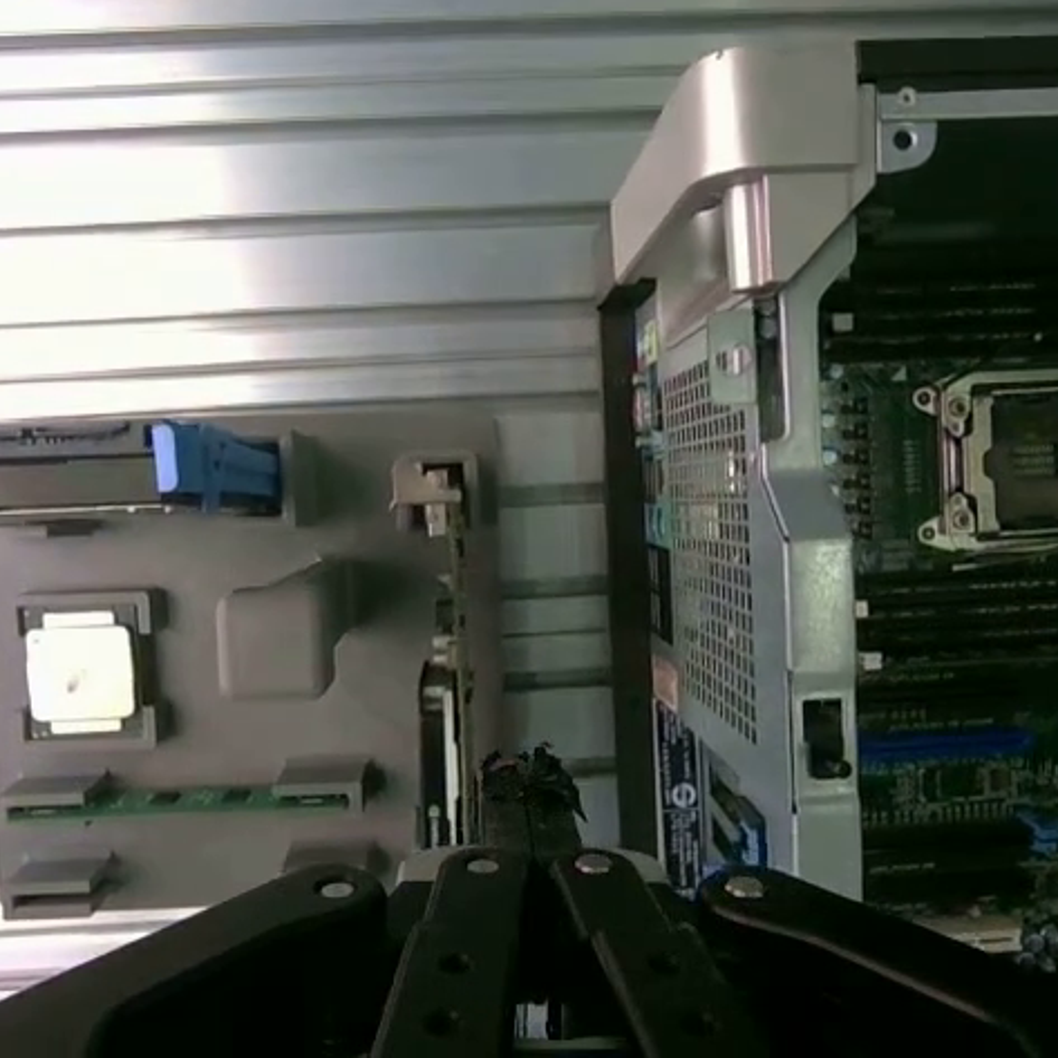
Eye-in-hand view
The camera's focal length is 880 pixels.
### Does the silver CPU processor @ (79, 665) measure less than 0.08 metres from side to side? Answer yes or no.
Yes

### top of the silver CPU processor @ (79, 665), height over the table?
0.022 metres

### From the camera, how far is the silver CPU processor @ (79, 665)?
0.355 metres

